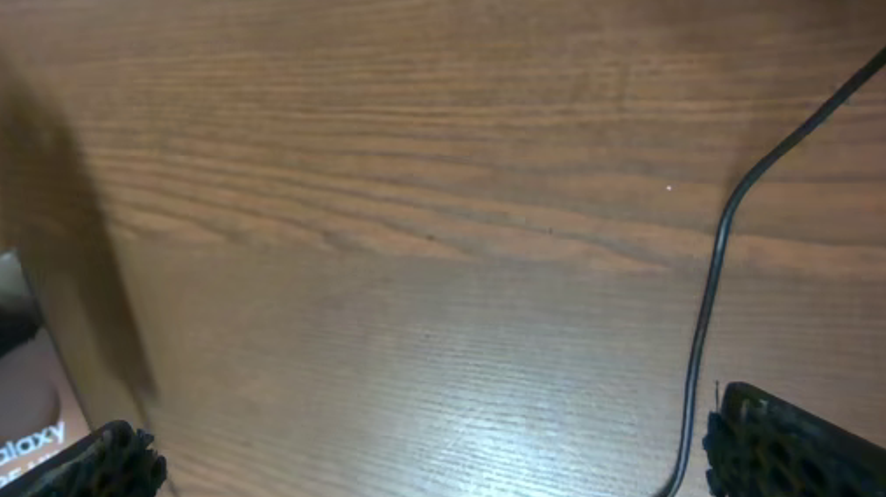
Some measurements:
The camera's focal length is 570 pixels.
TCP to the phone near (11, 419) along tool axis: 218 millimetres
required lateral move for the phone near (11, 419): Left
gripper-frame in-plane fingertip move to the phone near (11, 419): 265 millimetres left, 190 millimetres down
